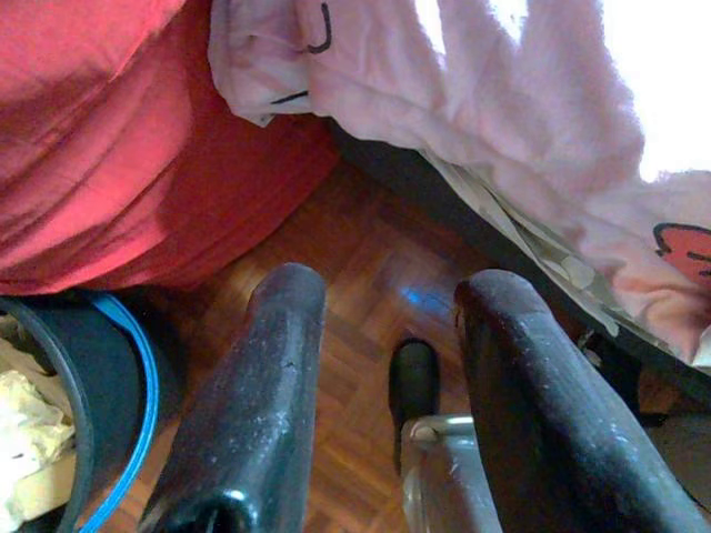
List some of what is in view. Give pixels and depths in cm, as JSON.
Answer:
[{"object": "wooden parquet floor", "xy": [356, 279], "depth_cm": 65.3}]

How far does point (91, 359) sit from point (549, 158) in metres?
0.427

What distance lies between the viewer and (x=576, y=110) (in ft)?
0.705

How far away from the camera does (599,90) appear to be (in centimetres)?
20.4

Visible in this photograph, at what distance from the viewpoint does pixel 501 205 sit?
358mm

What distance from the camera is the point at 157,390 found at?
47.7 centimetres

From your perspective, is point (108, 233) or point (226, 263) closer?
point (108, 233)

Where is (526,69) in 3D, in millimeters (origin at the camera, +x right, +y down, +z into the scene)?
(82, -94, 217)

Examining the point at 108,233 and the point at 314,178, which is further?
the point at 314,178

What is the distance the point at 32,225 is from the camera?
285 mm

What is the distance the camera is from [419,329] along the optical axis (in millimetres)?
647

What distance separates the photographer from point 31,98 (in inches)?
8.30

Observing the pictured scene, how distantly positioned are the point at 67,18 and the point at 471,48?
18.9cm

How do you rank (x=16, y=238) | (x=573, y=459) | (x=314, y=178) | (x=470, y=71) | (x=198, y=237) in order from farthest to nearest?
1. (x=314, y=178)
2. (x=198, y=237)
3. (x=16, y=238)
4. (x=470, y=71)
5. (x=573, y=459)

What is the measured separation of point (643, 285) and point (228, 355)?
0.268 m

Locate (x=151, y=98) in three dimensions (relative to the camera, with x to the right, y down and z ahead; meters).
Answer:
(-0.142, -0.113, 0.308)

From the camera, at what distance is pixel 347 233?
0.654m

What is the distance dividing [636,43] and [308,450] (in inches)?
8.55
